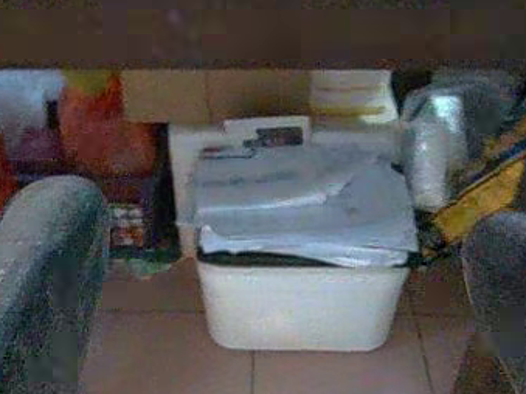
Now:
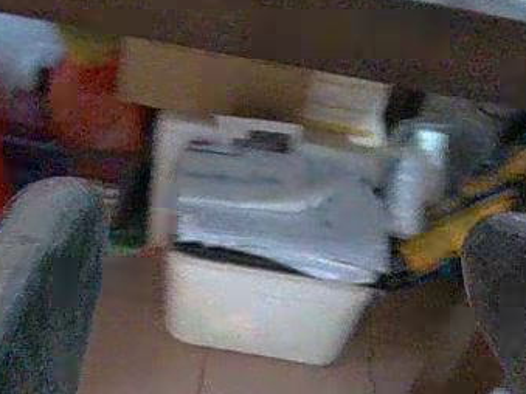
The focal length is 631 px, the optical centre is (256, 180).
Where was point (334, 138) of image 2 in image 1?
[346, 121]
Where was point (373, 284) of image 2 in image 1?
[404, 264]
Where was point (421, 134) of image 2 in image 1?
[434, 101]
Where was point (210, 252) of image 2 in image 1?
[239, 258]
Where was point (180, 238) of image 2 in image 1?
[207, 249]
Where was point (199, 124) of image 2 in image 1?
[208, 132]
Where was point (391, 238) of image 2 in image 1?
[419, 213]
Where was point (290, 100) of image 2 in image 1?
[295, 90]
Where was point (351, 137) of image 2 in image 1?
[363, 117]
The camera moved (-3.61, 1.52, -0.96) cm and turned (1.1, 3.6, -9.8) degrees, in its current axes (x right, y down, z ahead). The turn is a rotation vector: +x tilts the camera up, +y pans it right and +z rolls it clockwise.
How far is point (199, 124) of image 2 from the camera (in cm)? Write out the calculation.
Match in image 1: (208, 132)
Lens distortion: small
With the camera's turn undone = (208, 132) rotated by (-1.1, -3.6, 9.8) degrees = (176, 133)
Parallax in x = 176 - 199 = -23 px
Pixels from centre = 176 - 256 = -80 px
Depth = (focal length · move right - pixels from centre · move ahead) / parallax = (631 · (-3.61) - (-80) · (-0.96)) / (-23) = (-2277.91 - 76.8) / (-23) = -2354.71 / (-23) = 102.4 cm
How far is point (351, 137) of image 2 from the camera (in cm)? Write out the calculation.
Match in image 1: (363, 117)
Lens distortion: small
With the camera's turn undone = (363, 117) rotated by (-1.1, -3.6, 9.8) degrees = (331, 145)
Parallax in x = 331 - 351 = -20 px
Pixels from centre = 331 - 256 = 75 px
Depth = (focal length · move right - pixels from centre · move ahead) / parallax = (631 · (-3.61) - 75 · (-0.96)) / (-20) = (-2277.91 - (-72)) / (-20) = -2205.91 / (-20) = 110.3 cm
